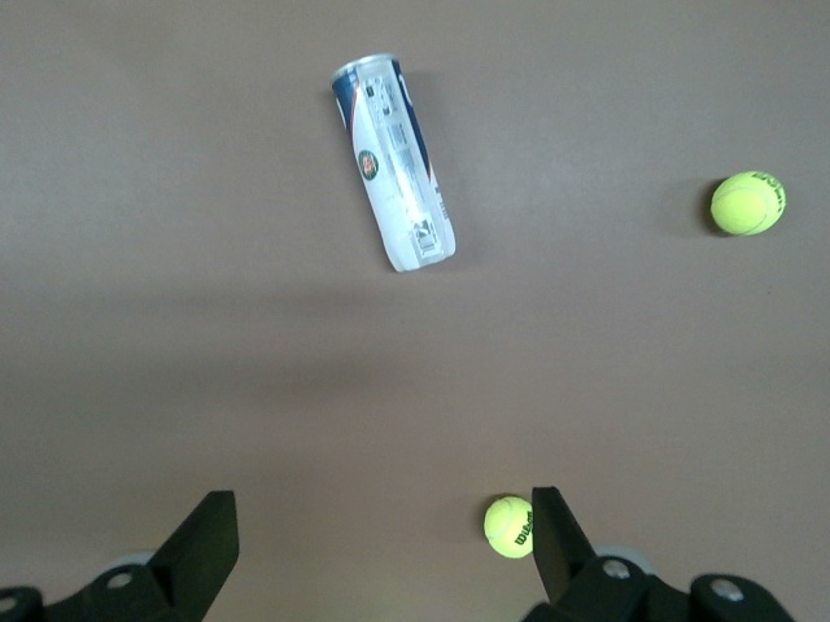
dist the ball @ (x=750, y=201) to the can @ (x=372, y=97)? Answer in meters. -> Roughly 0.401 meters
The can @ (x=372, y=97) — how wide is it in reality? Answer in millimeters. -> Roughly 71 millimeters
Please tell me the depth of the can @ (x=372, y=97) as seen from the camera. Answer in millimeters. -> Roughly 487 millimeters
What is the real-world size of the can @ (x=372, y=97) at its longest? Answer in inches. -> Roughly 8.3 inches
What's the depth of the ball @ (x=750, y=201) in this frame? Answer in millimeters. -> Roughly 516 millimeters
